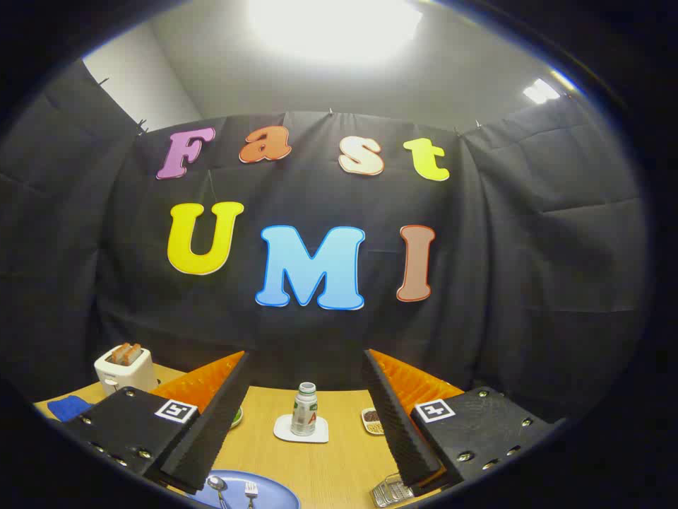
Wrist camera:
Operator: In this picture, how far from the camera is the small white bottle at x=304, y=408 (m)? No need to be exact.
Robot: 0.38
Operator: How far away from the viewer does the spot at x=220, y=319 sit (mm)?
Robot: 632
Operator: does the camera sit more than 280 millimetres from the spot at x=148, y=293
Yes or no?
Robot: Yes
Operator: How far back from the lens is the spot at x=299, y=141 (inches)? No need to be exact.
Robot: 31
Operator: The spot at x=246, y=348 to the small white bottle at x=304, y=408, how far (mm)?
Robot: 340
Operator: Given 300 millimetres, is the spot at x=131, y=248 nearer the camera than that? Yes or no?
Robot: No
